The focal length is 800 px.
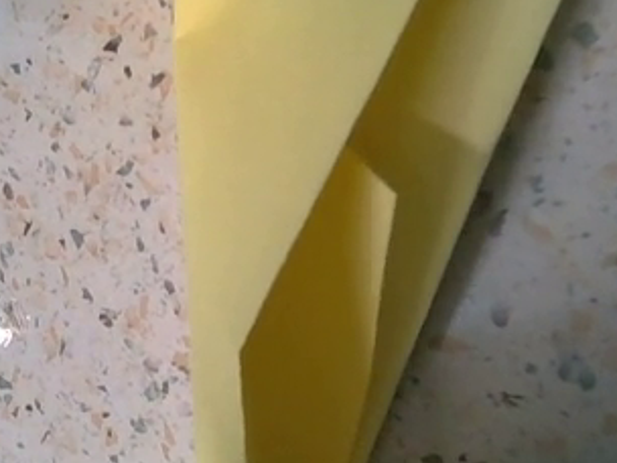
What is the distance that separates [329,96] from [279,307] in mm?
24

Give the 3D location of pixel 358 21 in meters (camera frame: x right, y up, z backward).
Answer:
(0.004, 0.020, -0.078)

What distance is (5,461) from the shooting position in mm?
131

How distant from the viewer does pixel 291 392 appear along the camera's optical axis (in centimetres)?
8.9

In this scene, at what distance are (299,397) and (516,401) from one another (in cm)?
2.3

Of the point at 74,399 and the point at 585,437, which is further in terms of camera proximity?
the point at 74,399

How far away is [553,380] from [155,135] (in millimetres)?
56

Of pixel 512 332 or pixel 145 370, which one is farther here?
pixel 145 370

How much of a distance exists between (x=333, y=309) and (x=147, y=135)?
36 mm

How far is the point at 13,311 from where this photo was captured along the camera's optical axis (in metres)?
0.124

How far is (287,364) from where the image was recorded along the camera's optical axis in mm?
88

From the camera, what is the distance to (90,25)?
106 mm

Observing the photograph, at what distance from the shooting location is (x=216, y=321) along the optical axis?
3.74 inches

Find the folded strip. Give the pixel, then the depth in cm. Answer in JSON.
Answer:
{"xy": [372, 179], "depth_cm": 8.0}

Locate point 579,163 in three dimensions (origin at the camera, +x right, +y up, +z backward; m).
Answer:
(0.024, 0.006, -0.076)

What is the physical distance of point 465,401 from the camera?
0.085 meters

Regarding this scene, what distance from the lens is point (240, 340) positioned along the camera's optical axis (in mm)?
90
